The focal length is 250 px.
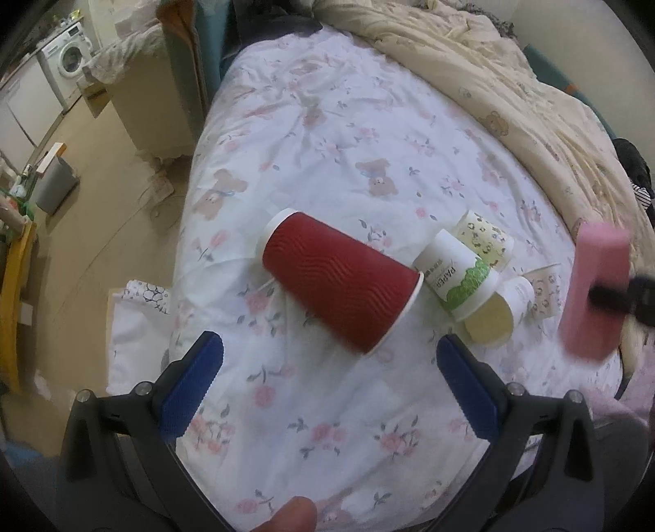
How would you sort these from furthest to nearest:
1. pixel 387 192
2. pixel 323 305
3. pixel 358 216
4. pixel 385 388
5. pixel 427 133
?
pixel 427 133 > pixel 387 192 > pixel 358 216 > pixel 385 388 > pixel 323 305

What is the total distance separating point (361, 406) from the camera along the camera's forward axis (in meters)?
0.21

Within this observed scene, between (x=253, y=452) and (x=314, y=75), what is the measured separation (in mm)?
541

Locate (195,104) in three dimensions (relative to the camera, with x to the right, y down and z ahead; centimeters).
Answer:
(-24.1, -28.4, 34.2)

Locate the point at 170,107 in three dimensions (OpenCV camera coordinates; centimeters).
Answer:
(-43.4, -42.7, 49.2)

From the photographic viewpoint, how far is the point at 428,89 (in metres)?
0.43

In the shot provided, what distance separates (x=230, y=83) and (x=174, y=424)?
18.24 inches

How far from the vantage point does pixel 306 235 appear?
0.643 feet

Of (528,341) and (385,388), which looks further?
(528,341)

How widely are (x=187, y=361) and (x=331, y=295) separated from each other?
4.64 inches

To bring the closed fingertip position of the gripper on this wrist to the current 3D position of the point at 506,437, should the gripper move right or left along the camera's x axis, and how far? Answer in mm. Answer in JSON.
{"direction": "right", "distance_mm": 50}

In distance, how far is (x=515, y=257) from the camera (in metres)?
0.31

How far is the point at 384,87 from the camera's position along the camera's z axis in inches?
15.59

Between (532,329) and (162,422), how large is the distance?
0.41 meters

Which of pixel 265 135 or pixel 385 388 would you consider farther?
pixel 265 135

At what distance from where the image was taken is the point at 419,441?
198 millimetres

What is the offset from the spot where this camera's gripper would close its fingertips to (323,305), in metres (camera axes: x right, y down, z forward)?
(-0.004, -0.002, 0.060)

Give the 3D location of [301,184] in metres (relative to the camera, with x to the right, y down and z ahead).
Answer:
(-0.031, -0.088, 0.274)

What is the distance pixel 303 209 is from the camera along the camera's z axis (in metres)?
0.27

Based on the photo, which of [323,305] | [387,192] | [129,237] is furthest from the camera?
[129,237]

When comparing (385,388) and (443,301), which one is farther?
(443,301)

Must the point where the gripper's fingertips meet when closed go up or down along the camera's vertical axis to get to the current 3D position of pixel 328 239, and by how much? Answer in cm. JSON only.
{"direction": "up", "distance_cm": 5.3}

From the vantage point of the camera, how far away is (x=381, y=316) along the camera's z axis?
0.17m

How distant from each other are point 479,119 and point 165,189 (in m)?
1.00

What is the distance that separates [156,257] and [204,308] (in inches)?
26.29

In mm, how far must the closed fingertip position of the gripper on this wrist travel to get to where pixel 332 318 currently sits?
60

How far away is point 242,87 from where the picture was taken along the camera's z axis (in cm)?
32.2
